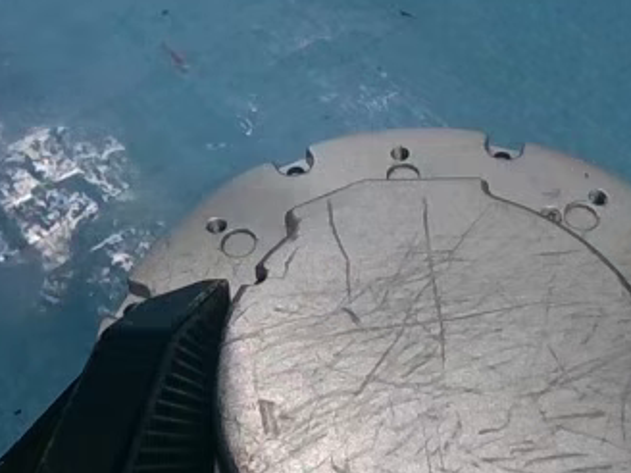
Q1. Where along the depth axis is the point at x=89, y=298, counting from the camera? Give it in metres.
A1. 0.149 metres

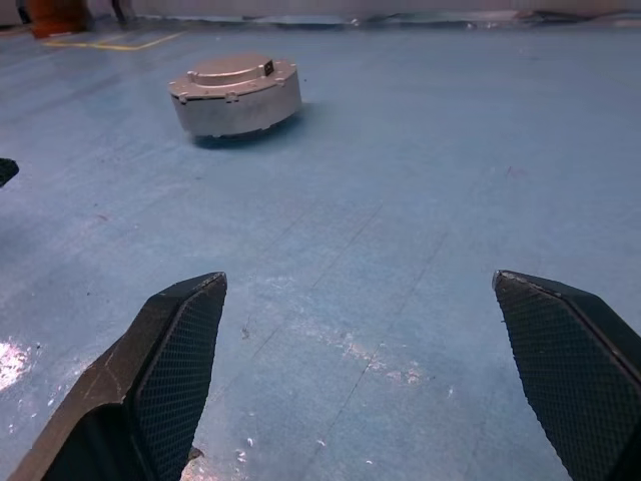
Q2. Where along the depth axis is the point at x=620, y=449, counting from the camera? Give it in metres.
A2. 0.062 metres

